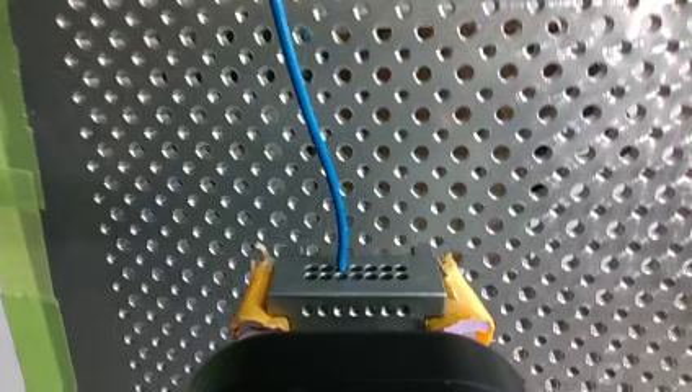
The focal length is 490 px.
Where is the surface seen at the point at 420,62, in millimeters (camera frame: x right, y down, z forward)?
(35, -72, 242)

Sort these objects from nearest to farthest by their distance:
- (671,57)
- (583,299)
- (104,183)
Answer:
1. (671,57)
2. (583,299)
3. (104,183)

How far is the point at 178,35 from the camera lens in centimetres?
25.6

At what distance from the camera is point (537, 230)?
26.3cm

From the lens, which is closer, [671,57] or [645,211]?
[671,57]

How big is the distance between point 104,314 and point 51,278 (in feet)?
0.134

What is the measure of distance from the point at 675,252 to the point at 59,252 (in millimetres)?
359

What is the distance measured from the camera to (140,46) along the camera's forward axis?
0.261m

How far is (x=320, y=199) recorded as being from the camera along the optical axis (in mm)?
275

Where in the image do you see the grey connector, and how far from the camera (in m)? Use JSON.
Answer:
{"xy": [356, 296], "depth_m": 0.113}

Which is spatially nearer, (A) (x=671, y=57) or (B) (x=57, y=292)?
(A) (x=671, y=57)

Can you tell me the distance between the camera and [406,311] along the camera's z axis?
4.53 inches

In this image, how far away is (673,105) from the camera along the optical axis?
23.1cm

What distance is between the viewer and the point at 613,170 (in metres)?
0.246

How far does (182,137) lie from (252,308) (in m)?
0.184

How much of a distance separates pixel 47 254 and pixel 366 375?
0.309 m

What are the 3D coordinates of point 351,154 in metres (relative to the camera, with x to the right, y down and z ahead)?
(0.002, -0.030, 0.268)

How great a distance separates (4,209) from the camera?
0.311m
